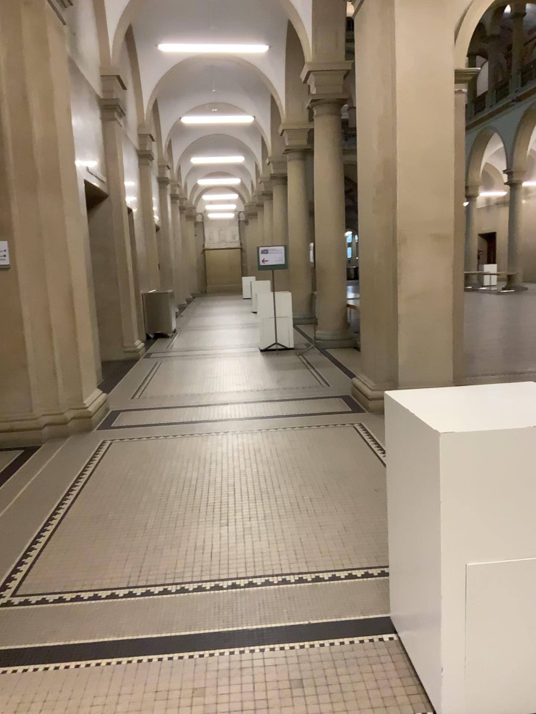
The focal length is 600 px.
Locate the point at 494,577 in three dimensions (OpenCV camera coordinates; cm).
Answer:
(70, 69, 185)

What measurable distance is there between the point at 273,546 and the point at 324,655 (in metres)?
0.92

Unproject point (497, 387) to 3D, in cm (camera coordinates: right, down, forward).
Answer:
(88, 13, 229)

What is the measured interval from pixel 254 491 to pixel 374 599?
144cm

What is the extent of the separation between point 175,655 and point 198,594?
432 millimetres

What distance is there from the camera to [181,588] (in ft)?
9.27

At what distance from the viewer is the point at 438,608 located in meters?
1.87

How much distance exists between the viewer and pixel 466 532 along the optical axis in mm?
1816

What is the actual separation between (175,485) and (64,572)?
120cm

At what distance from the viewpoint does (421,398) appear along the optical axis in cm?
218

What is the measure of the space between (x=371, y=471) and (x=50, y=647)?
2.50 m

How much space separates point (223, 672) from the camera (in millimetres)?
2232

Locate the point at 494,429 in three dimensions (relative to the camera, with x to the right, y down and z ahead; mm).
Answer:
(674, 224, 1787)

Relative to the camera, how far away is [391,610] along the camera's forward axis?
2.37 meters

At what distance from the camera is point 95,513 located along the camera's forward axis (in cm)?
374

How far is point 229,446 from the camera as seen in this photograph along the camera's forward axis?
195 inches

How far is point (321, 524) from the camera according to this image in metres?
3.45
